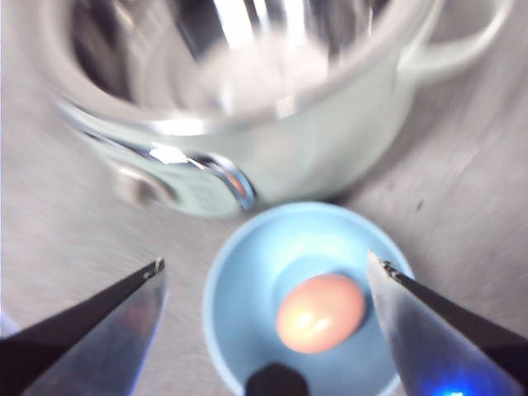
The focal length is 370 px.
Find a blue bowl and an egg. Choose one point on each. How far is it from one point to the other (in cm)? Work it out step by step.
Blue bowl: at (240, 272), depth ~ 24.0 cm
Egg: at (322, 313), depth ~ 22.2 cm
Gap in the image plane ~ 5.4 cm
Depth gap = 24.0 - 22.2 = 1.8 cm
Distance = sqrt(gap in the image plane**2 + depth gap**2) = sqrt(5.4**2 + 1.8**2) = 5.7 cm
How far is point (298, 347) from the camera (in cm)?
22.5
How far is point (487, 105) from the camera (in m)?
0.30
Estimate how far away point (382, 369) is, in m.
0.20
